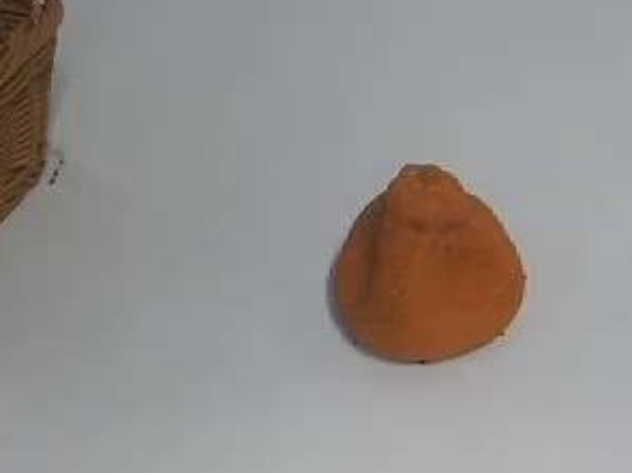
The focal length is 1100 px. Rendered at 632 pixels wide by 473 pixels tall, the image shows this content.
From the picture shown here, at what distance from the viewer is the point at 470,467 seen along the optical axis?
42.0 centimetres

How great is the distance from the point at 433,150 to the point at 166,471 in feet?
0.755

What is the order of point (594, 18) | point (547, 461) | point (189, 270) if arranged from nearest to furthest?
1. point (547, 461)
2. point (189, 270)
3. point (594, 18)

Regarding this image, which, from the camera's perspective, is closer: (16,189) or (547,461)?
(547,461)

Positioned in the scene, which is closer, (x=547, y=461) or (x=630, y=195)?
(x=547, y=461)

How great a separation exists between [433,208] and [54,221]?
21.5cm

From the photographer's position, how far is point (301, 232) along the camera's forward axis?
0.544 m

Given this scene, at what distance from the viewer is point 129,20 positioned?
720 millimetres

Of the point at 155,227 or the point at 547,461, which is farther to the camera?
the point at 155,227

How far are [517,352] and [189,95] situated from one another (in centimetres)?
27.3

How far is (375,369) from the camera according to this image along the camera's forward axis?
0.467 metres

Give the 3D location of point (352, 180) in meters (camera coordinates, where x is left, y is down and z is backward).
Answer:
(-0.019, -0.029, -0.570)

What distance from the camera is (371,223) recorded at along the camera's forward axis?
47.7 cm

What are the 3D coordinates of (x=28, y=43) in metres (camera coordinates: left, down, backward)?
(0.129, -0.087, -0.535)

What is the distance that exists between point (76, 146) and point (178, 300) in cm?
14.4

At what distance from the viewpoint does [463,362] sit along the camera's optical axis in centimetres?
46.3

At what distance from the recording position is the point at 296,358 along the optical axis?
1.570 feet

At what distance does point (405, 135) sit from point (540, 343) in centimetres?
17.0

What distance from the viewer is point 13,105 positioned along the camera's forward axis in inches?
21.50

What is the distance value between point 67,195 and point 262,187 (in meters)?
0.099

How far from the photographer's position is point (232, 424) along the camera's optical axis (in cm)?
45.5

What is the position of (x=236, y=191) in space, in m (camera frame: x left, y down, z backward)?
(0.040, -0.023, -0.574)

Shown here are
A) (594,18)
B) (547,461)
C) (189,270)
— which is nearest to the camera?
(547,461)
